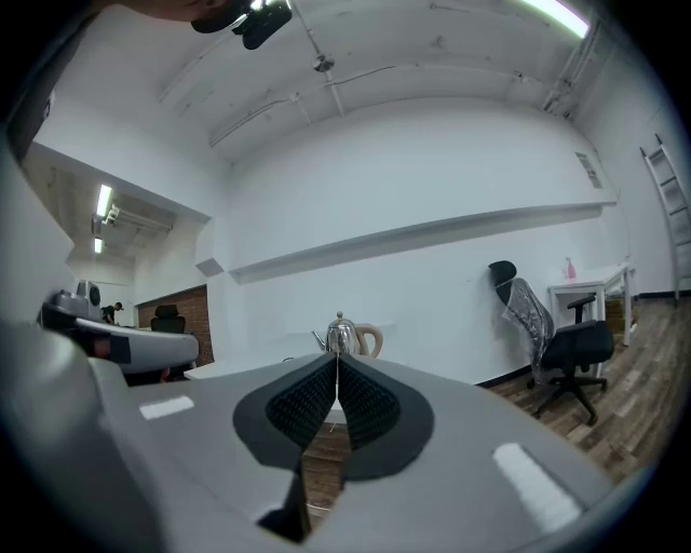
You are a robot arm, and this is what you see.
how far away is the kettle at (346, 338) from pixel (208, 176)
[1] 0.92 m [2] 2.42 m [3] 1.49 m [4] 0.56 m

[2]

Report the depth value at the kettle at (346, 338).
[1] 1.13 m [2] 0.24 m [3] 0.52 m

[3]

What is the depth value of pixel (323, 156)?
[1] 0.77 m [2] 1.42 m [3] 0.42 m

[2]

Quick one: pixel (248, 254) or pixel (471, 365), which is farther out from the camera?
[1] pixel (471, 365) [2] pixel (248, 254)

[2]

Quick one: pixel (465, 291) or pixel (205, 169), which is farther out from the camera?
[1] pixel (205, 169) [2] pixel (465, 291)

[1]

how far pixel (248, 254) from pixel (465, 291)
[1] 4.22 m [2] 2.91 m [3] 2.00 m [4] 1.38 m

[3]

